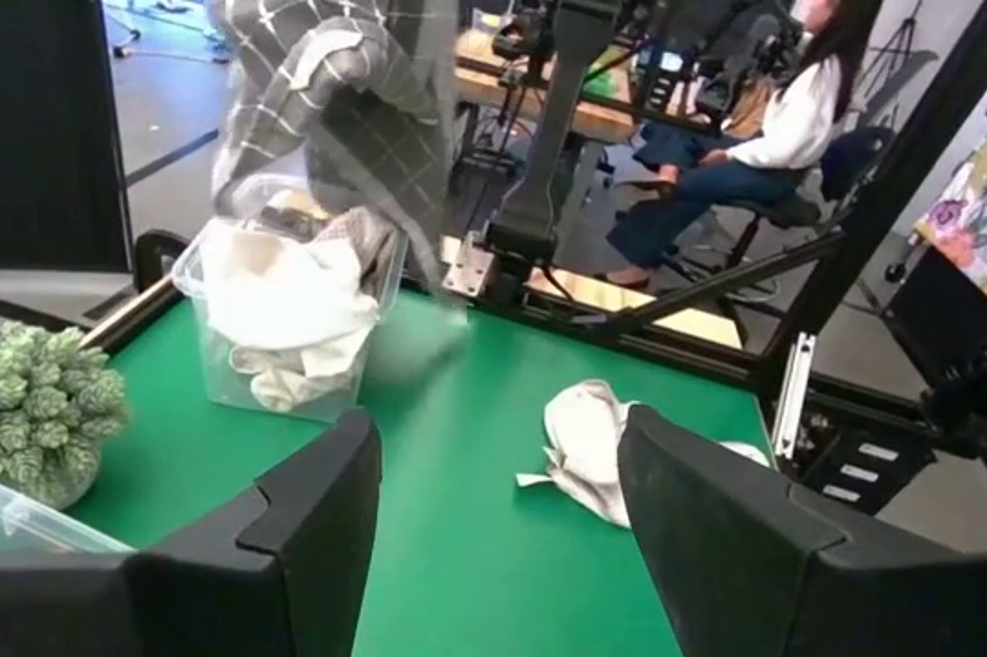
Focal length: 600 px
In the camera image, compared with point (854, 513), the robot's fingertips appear higher.
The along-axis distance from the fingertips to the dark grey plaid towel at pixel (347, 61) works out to 410 mm.
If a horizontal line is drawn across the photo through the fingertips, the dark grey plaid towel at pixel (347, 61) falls above it.
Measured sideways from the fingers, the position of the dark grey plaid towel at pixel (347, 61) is 87 mm left.
